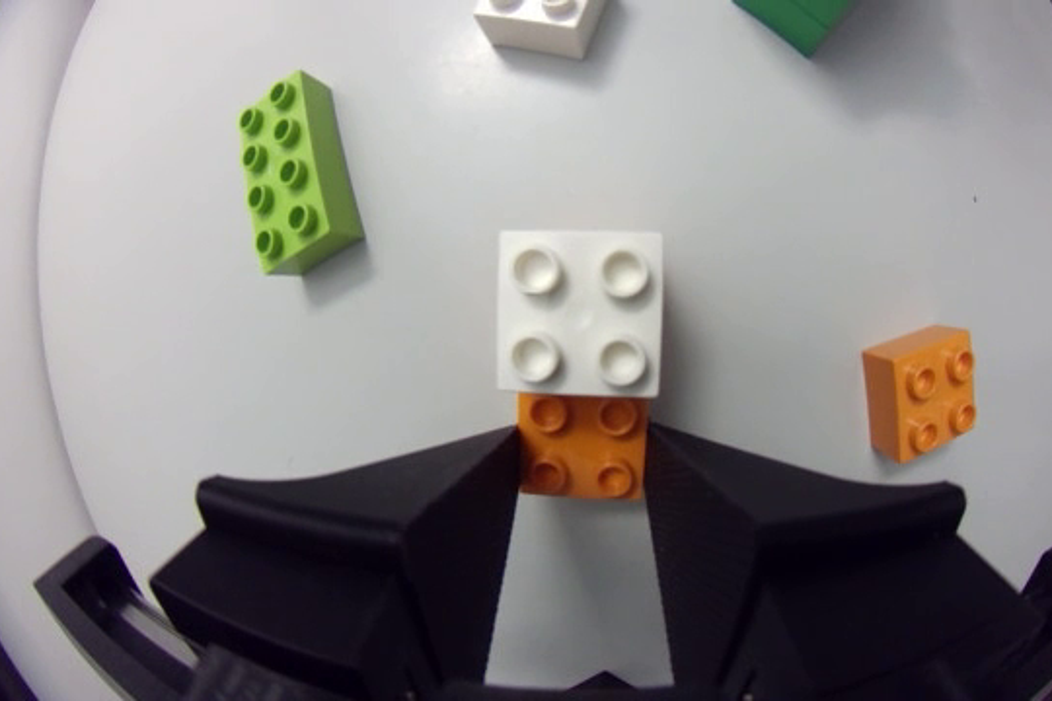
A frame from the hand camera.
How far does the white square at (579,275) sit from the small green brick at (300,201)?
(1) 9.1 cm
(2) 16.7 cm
(1) 9.1 cm
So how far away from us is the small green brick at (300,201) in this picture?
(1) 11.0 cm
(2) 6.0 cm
(1) 11.0 cm
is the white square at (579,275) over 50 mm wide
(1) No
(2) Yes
(1) No
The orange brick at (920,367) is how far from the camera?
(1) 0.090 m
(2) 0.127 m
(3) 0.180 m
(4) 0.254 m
(1) 0.090 m
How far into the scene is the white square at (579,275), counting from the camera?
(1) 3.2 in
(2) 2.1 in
(1) 3.2 in
